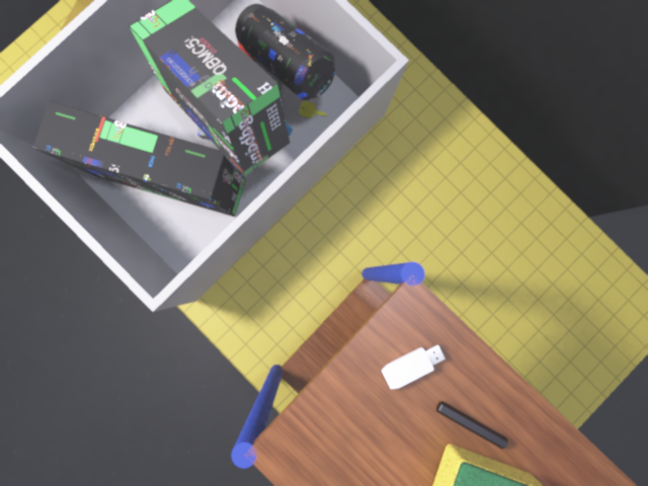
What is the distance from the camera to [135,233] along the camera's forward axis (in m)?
0.629

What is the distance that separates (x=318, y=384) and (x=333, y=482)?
0.077 meters

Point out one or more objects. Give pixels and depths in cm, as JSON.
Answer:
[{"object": "box", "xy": [214, 83], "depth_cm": 41.2}, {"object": "USB stick", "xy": [412, 367], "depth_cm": 33.7}, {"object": "jar", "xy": [286, 52], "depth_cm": 49.7}]

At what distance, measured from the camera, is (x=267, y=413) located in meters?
0.428

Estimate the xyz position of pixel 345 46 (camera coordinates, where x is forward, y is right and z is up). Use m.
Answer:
(0.563, 0.028, 0.257)

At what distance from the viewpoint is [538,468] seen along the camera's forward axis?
0.343 m

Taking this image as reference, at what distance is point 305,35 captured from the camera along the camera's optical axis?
50.8 cm

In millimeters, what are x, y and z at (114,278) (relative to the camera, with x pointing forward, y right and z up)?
(1425, -691, -119)

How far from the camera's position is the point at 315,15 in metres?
0.562

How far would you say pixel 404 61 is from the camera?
49.2 cm

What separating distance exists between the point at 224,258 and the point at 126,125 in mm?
193

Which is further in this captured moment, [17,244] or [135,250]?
[17,244]

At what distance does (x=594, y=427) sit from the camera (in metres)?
1.424

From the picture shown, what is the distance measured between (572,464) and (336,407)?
0.634 ft

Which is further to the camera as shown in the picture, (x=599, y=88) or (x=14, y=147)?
(x=599, y=88)

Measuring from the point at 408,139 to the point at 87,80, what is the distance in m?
0.451

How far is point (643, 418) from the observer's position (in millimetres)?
1430

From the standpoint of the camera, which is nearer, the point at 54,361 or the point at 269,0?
the point at 269,0
